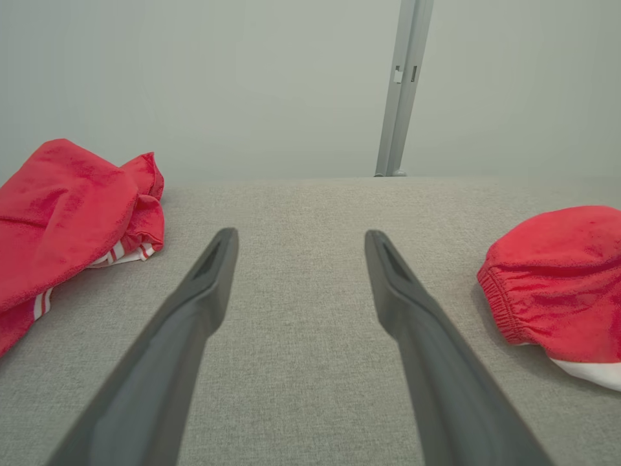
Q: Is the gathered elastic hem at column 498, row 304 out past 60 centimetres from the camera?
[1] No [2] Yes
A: 1
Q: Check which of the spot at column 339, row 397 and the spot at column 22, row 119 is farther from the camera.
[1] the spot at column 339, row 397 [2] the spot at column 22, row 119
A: 2
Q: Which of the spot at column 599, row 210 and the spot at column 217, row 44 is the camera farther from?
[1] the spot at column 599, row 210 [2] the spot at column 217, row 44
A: 2
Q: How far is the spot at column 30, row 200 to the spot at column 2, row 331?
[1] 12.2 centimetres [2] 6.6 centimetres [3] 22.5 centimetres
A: 1
